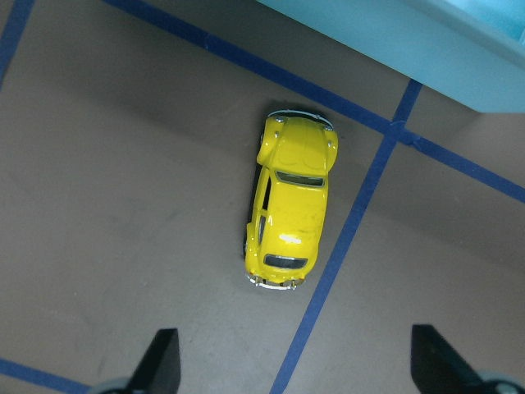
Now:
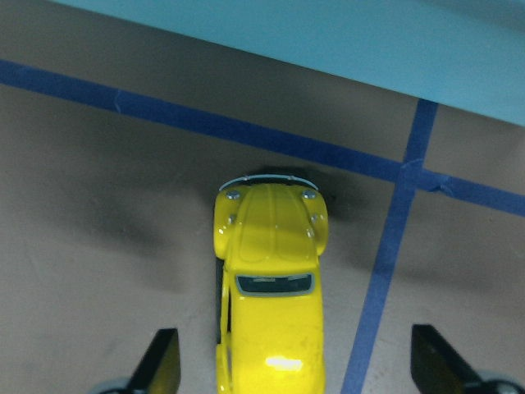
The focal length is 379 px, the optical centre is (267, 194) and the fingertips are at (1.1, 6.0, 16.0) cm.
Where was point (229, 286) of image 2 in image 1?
[269, 177]
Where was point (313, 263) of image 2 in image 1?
[325, 172]
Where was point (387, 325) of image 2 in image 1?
[361, 231]
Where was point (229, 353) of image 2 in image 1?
[262, 221]
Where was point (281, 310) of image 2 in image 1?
[302, 195]
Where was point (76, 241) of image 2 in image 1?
[161, 136]
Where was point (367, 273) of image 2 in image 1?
[355, 194]
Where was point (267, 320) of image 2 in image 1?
[293, 199]
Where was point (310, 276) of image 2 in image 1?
[322, 179]
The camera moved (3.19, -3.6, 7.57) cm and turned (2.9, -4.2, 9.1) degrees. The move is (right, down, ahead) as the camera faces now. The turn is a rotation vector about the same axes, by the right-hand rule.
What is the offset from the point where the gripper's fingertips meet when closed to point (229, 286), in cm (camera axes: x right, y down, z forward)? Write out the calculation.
Match in image 1: (269, 177)
Lens distortion: small
With the camera's turn undone = (269, 177) rotated by (-2.9, 4.2, -9.1) degrees = (296, 194)
Disparity in y = 194 − 286 = -92 px
Pixels from centre = 194 − 194 = 0 px
Depth = (focal length × move down − pixels from centre × move ahead) / disparity = (379 × (-3.6) − 0 × 7.57) / (-92) = (-1364.4 − 0) / (-92) = -1364.4 / (-92) = 14.8 cm
Right of the camera = (x − centre x) × depth / focal length = (229 − 267) × 14.8 / 379 = -1.5 cm
Down from the camera = (y − centre y) × depth / focal length = (286 − 194) × 14.8 / 379 = 3.6 cm
Offset = (right, down, depth) − fingertips = (-1.5, 3.6, 14.8) − (1.1, 6.0, 16.0) = (-2.6, -2.4, -1.2) cm
Would the fingertips close on that exact spot? no
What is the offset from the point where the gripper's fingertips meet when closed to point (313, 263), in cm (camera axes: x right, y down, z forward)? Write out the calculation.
Match in image 1: (325, 172)
Lens distortion: small
With the camera's turn undone = (325, 172) rotated by (-2.9, 4.2, -9.1) degrees = (351, 180)
Disparity in y = 180 − 263 = -83 px
Pixels from centre = 180 − 194 = -14 px
Depth = (focal length × move down − pixels from centre × move ahead) / disparity = (379 × (-3.6) − (-14) × 7.57) / (-83) = (-1364.4 − (-105.98)) / (-83) = -1258.42 / (-83) = 15.2 cm
Right of the camera = (x − centre x) × depth / focal length = (313 − 267) × 15.2 / 379 = 1.8 cm
Down from the camera = (y − centre y) × depth / focal length = (263 − 194) × 15.2 / 379 = 2.8 cm
Offset = (right, down, depth) − fingertips = (1.8, 2.8, 15.2) − (1.1, 6.0, 16.0) = (0.7, -3.2, -0.8) cm
Would the fingertips close on that exact spot? no
